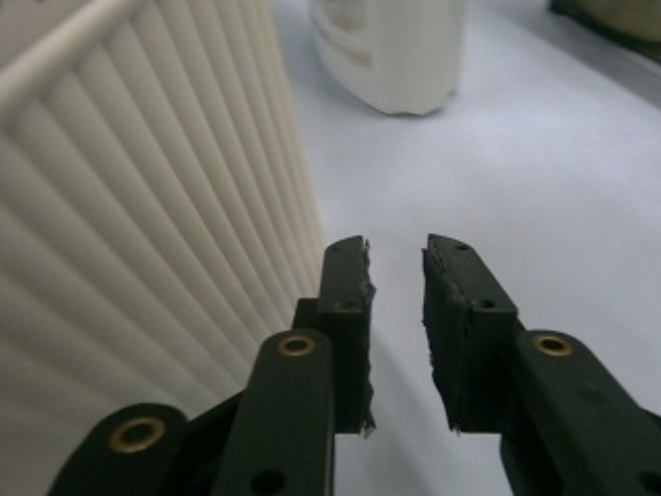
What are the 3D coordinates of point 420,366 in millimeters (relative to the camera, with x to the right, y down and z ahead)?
(28, 37, 138)

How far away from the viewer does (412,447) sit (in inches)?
4.92

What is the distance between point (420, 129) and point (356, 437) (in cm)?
13.2

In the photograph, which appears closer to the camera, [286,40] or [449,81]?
[449,81]

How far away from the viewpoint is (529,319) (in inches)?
5.54

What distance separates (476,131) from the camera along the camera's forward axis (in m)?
0.193

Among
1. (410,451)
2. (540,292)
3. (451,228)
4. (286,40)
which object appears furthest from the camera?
(286,40)

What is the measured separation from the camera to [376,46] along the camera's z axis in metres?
0.178

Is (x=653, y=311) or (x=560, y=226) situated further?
(x=560, y=226)

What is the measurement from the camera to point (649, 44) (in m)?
0.194

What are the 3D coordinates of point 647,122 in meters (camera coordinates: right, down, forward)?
(0.134, -0.053, 0.180)

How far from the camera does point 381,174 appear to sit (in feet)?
0.611

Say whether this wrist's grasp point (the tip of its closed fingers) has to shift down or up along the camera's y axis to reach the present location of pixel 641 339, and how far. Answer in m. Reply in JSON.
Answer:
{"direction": "down", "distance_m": 0.022}

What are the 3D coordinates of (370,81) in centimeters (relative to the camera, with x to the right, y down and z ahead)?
(1.8, -7.2, 19.3)

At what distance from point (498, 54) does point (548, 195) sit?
3.71 inches

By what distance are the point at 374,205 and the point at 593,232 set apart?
8.0 centimetres

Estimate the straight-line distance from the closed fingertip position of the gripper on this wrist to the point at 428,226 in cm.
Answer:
6.2

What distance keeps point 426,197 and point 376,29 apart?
0.068 meters

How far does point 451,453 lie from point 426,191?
0.097 metres

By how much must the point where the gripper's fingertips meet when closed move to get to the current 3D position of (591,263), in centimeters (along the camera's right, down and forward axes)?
(7.4, -0.1, 3.6)

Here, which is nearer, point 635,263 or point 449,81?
point 635,263

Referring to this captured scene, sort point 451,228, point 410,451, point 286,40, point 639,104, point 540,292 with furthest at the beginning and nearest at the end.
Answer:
point 286,40 > point 639,104 > point 451,228 > point 540,292 > point 410,451

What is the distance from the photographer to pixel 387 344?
0.471 ft

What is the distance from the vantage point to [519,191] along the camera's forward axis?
0.558ft

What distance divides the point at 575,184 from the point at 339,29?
0.375 ft

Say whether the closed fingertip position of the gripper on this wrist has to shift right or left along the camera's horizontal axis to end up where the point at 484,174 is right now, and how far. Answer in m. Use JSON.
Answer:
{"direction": "right", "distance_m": 0.047}

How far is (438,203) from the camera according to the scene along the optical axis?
0.173 meters
